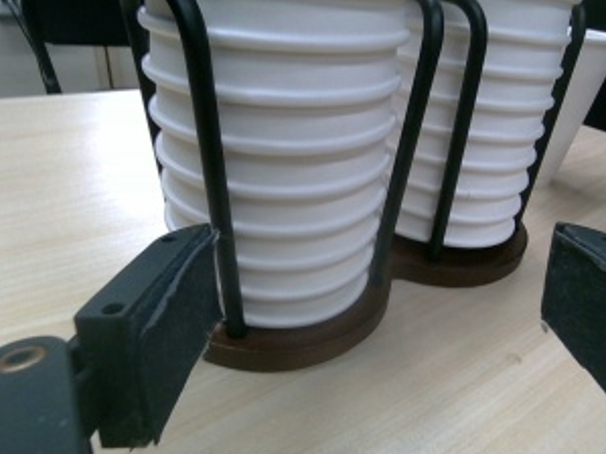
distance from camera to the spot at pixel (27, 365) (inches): 2.5
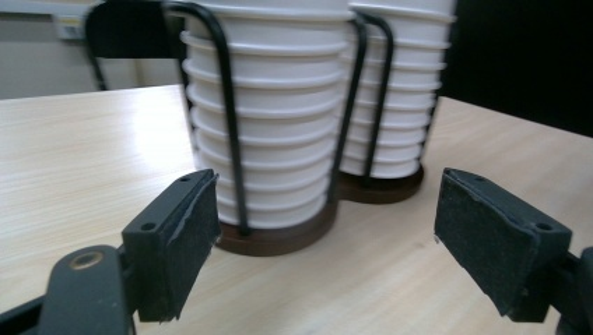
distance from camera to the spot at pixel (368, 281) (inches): 6.6
